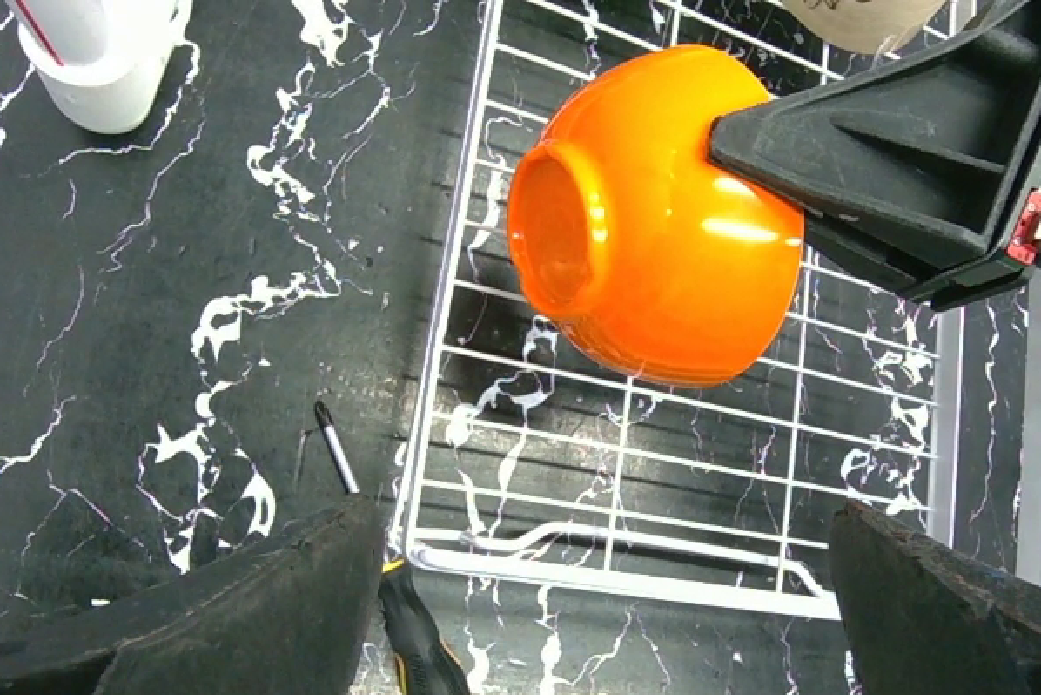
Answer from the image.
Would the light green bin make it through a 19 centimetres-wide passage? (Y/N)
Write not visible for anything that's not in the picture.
not visible
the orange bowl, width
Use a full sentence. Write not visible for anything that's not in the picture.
Width-wise, the orange bowl comes in at 8.7 centimetres.
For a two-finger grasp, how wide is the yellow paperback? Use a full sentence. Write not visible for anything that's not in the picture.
not visible
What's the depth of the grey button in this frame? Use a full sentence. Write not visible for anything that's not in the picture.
not visible
